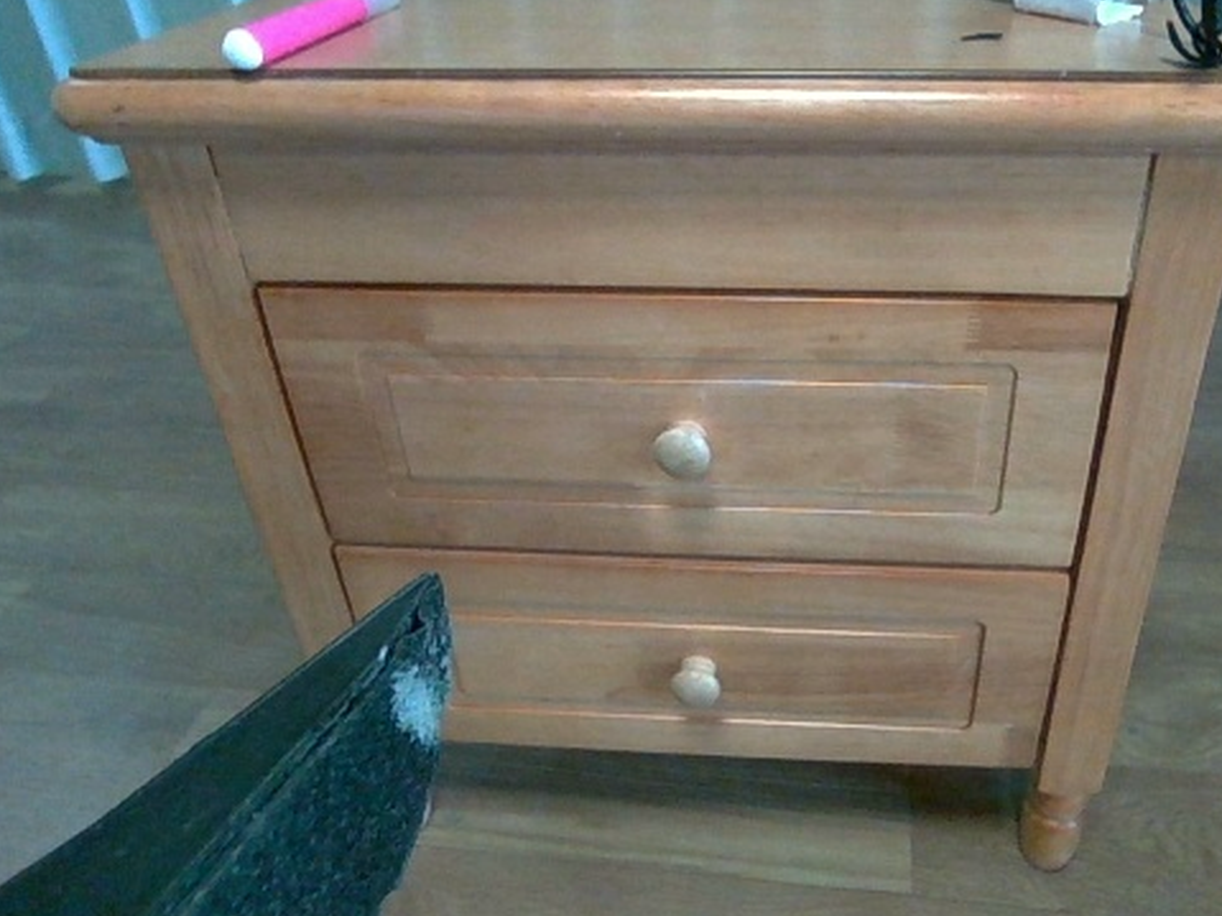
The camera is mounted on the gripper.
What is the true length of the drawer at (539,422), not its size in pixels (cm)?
around 36.7 cm
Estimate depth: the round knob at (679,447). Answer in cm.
around 45.0 cm
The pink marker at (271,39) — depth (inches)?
around 15.9 in
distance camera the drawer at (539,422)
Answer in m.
around 0.469 m
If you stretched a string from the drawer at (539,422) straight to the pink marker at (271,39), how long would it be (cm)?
around 19.3 cm
